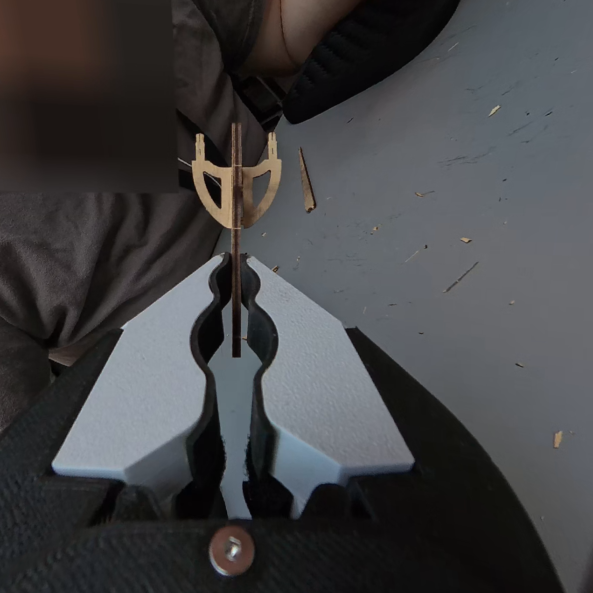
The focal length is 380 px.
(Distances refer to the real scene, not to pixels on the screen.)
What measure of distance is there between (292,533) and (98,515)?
0.098 feet

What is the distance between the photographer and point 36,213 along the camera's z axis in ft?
0.897

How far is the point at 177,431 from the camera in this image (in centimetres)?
6.8

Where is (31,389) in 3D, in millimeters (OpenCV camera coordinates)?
(-212, 74, 272)

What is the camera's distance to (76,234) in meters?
0.298

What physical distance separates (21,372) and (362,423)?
302mm

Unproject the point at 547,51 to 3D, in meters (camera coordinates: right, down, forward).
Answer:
(0.125, -0.125, 0.211)

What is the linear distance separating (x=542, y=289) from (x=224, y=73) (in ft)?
1.230

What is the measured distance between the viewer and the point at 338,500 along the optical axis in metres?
0.061

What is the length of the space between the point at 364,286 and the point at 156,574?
0.584 ft

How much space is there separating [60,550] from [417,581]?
4.6cm

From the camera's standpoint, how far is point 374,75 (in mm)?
317

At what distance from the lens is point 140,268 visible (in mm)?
350

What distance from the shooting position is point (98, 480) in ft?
0.194

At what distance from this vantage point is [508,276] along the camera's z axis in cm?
16.3

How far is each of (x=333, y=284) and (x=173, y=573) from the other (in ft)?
0.624

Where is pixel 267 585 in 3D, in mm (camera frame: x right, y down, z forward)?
(-4, 36, 48)

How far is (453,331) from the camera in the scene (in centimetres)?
16.5
